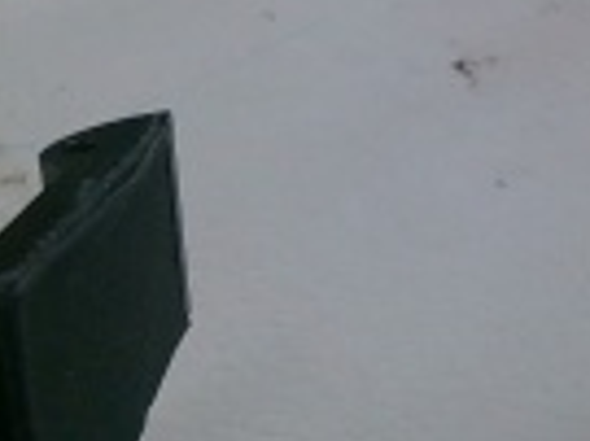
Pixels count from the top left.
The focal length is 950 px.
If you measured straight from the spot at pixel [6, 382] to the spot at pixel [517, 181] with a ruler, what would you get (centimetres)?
16.7 centimetres
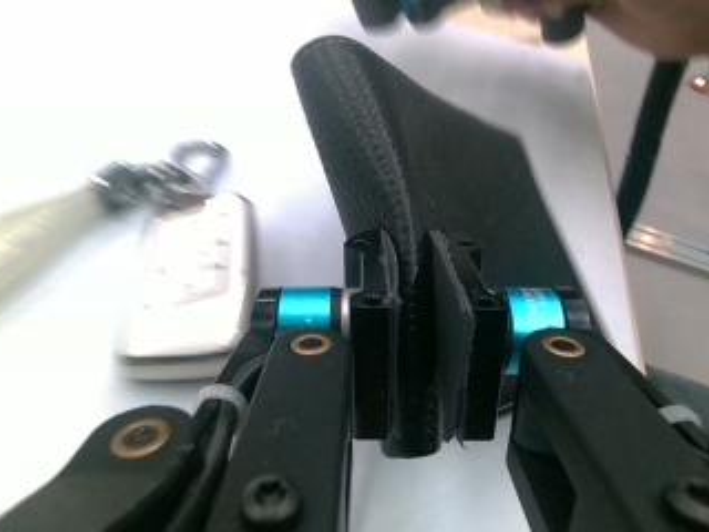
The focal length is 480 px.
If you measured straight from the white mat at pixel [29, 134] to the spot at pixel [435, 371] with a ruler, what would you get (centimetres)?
19.6 centimetres
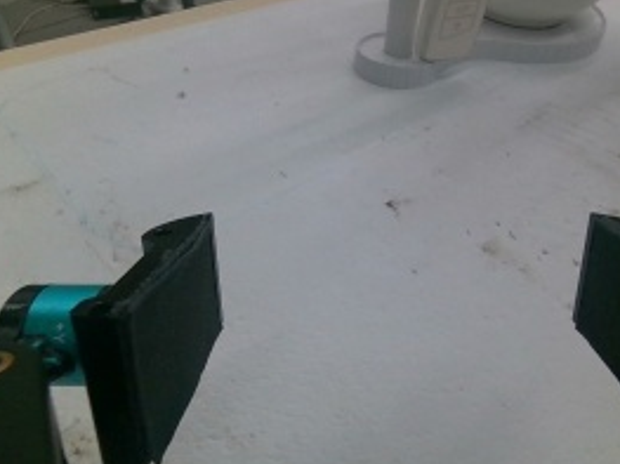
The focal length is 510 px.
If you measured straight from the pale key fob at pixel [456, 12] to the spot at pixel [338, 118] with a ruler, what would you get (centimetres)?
10.2 centimetres
